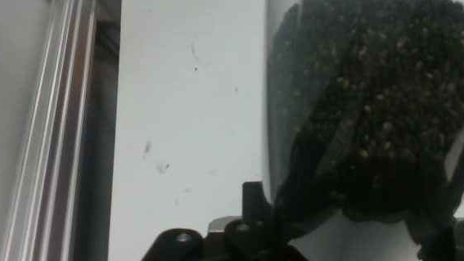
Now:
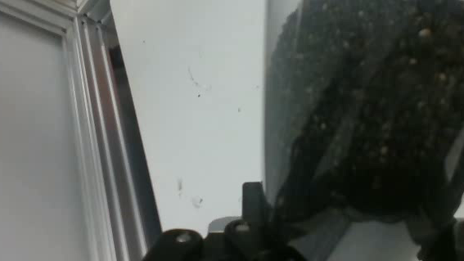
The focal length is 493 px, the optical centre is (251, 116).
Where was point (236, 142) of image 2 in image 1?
[225, 119]
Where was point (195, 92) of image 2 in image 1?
[192, 66]
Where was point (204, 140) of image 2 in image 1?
[188, 111]
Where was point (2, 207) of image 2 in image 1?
out of view
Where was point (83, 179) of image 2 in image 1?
[28, 129]
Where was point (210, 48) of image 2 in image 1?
[222, 30]
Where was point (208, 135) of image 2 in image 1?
[195, 107]
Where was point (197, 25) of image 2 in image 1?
[213, 7]
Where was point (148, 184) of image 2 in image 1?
[93, 159]
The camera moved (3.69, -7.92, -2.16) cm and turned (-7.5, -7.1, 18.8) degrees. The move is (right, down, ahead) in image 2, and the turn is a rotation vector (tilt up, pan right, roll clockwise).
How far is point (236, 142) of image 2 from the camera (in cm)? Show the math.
Match in image 1: (225, 119)
Lens distortion: small
Corrected for the turn = (225, 119) rotated by (7.5, 7.1, -18.8) degrees = (277, 54)
Disparity in y = 54 − 142 = -88 px
Pixels from centre = 54 − 116 = -62 px
Depth = (focal length × move down − pixels from centre × move ahead) / disparity = (493 × (-7.92) − (-62) × (-2.16)) / (-88) = (-3904.56 − 133.92) / (-88) = -4038.48 / (-88) = 45.9 cm
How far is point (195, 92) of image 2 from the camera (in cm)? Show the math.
Match in image 1: (192, 66)
Lens distortion: small
Corrected for the turn = (192, 66) rotated by (7.5, 7.1, -18.8) degrees = (228, 14)
Disparity in y = 14 − 92 = -78 px
Pixels from centre = 14 − 116 = -102 px
Depth = (focal length × move down − pixels from centre × move ahead) / disparity = (493 × (-7.92) − (-102) × (-2.16)) / (-78) = (-3904.56 − 220.32) / (-78) = -4124.88 / (-78) = 52.9 cm
